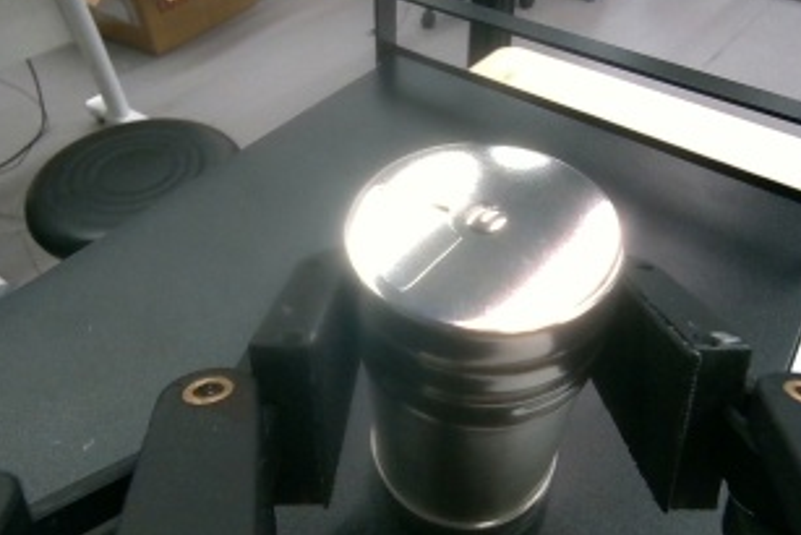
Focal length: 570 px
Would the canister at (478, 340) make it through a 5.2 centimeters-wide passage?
Yes.
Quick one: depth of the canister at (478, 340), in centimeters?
6.2 centimeters.
